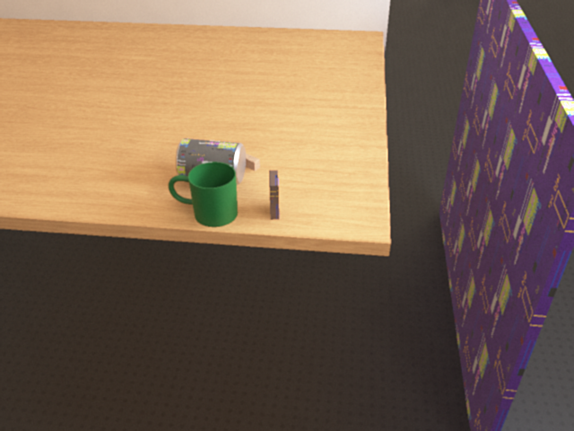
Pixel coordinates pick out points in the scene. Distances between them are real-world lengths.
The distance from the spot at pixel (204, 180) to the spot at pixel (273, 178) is 12.2 cm.
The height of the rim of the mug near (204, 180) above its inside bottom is 7.5 cm.
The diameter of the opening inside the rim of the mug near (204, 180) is 7.3 cm.
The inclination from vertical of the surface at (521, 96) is 0°.
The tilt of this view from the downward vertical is 52°.
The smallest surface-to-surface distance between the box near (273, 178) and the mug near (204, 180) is 5.2 cm.
